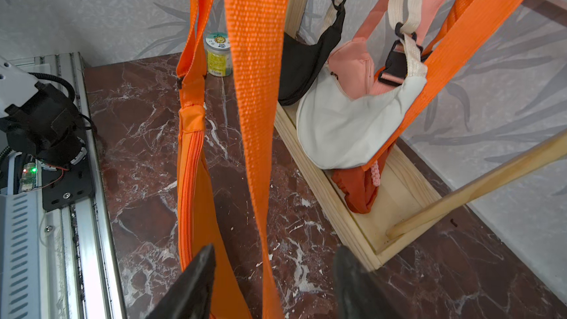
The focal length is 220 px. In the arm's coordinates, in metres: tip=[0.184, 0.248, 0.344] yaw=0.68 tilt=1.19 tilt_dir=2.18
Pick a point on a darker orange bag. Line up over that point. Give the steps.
Darker orange bag: at (357, 189)
Spot straight below the gripper: (236, 312)
Offset right in the picture ~ 0.194 m
Offset up in the picture ~ 0.165 m
Picture right, in the arm's axes = (cos(yaw), sin(yaw)) = (cos(0.68), sin(0.68)) = (0.778, 0.629)
Picture up, in the arm's axes = (-sin(yaw), cos(yaw)) = (-0.629, 0.778)
Move = offset right * picture right + offset up * picture up = 0.194 * (0.778, 0.629) + 0.165 * (-0.629, 0.778) = (0.047, 0.250) m
New position = tip + move = (0.184, 0.248) + (0.047, 0.250) = (0.231, 0.498) m
Length of the move = sqrt(0.047**2 + 0.250**2) = 0.254 m
Lined up already (within 0.02 m)? 0.254 >= 0.02, so no
